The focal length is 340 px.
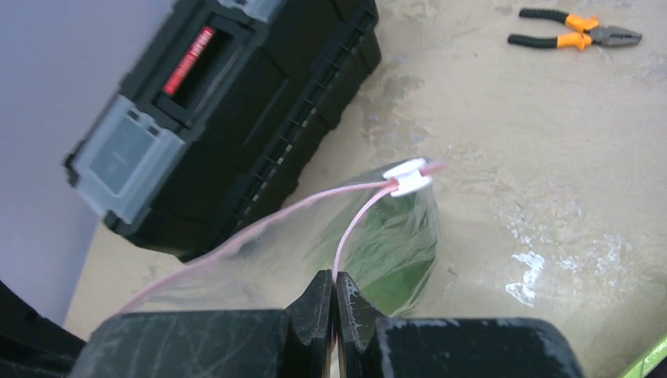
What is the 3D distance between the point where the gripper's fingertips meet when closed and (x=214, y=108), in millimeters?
268

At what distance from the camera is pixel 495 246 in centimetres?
40.9

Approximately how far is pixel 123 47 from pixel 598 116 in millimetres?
851

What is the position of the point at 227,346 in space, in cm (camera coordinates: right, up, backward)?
(-1.0, -1.4, -3.1)

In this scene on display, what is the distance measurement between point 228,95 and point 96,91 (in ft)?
1.628

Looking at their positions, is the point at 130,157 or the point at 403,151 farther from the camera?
the point at 403,151

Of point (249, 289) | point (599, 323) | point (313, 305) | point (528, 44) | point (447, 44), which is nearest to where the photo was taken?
point (313, 305)

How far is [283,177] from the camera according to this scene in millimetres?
474

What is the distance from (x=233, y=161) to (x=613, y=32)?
1.585ft

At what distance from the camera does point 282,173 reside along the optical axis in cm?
46.4

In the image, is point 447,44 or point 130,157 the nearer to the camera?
point 130,157

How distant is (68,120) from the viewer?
24.82 inches

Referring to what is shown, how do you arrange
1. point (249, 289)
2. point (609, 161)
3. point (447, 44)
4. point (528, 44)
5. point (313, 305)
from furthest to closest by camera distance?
point (249, 289) > point (447, 44) > point (528, 44) > point (609, 161) > point (313, 305)

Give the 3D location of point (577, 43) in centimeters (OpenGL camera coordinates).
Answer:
(30.1, 18.9, -42.6)

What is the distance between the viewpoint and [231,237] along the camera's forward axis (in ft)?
1.394

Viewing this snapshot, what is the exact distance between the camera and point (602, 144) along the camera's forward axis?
39.6cm

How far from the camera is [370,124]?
20.24 inches

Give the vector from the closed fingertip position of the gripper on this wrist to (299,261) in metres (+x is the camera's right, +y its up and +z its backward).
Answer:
(-0.059, -0.067, -0.373)

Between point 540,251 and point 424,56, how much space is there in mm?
316

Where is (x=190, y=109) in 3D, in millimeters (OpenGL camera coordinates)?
(-157, 89, -359)

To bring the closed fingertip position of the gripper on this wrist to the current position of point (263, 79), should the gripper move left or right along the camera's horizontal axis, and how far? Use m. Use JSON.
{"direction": "left", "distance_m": 0.080}

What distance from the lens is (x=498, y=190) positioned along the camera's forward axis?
16.71 inches

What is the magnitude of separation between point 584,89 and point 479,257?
0.247 meters

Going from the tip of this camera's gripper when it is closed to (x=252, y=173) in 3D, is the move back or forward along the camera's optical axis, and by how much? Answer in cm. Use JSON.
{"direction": "forward", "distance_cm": 26.9}

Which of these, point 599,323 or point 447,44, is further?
point 447,44

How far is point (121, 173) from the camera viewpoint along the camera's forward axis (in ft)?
1.216

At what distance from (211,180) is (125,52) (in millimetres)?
534
